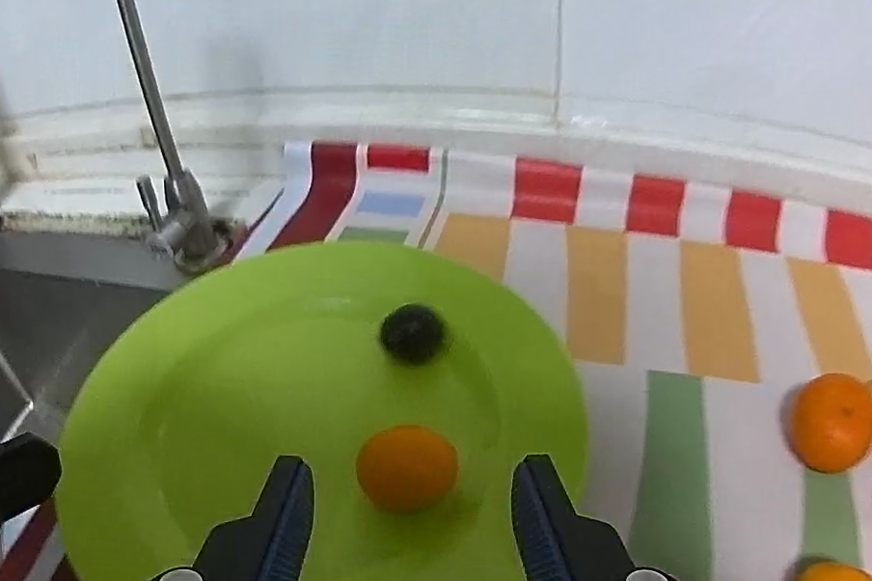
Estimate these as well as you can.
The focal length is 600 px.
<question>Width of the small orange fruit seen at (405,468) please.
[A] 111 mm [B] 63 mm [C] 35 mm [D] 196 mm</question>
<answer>[C] 35 mm</answer>
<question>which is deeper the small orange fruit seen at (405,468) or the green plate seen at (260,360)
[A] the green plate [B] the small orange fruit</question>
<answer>[A] the green plate</answer>
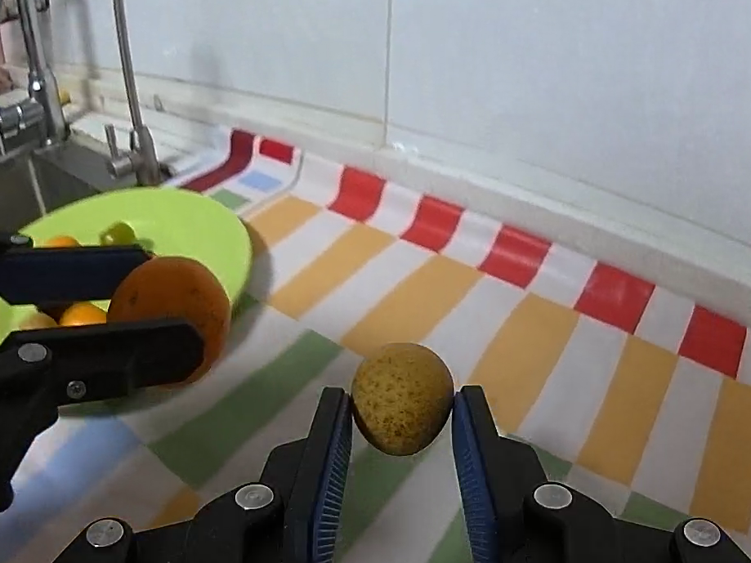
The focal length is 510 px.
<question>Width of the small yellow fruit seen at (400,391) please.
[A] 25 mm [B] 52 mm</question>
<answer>[A] 25 mm</answer>
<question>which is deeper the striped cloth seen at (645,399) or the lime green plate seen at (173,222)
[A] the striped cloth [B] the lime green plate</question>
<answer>[B] the lime green plate</answer>
